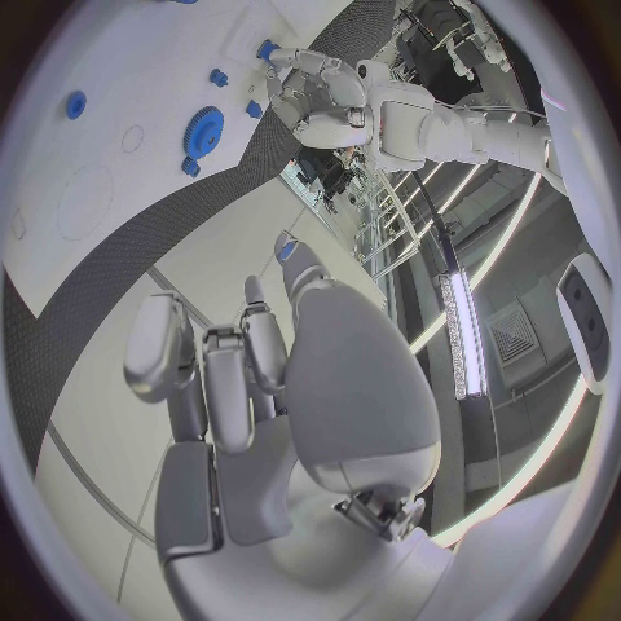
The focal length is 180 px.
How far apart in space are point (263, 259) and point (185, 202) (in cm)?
72.9

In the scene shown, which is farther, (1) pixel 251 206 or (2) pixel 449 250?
(1) pixel 251 206

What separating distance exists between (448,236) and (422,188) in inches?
7.52

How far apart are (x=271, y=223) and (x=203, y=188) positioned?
811 millimetres

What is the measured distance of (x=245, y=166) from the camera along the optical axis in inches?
14.77

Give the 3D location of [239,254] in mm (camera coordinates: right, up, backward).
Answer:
(-350, 245, -894)

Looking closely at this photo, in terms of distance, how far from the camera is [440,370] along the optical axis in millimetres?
1805

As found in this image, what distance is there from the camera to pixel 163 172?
15.7 cm

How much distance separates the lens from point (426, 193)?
563mm

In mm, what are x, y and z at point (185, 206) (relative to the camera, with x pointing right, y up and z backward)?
(-234, 165, -275)

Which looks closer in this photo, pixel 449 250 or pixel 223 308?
pixel 449 250

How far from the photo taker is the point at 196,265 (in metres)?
0.722

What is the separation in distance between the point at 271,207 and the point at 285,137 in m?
0.671

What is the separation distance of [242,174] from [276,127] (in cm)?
13.2

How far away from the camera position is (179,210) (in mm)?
263

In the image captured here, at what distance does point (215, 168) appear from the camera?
0.271m

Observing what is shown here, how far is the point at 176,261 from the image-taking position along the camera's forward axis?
2.156ft

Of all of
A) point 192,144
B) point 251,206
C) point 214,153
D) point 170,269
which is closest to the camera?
point 192,144

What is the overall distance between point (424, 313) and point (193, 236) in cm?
279.3

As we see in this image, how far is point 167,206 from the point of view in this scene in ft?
0.722

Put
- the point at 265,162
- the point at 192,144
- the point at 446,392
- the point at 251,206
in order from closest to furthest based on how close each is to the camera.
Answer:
the point at 192,144
the point at 265,162
the point at 251,206
the point at 446,392

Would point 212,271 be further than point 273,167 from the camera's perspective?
Yes

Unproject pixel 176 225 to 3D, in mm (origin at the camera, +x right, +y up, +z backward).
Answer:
(-264, 140, -288)
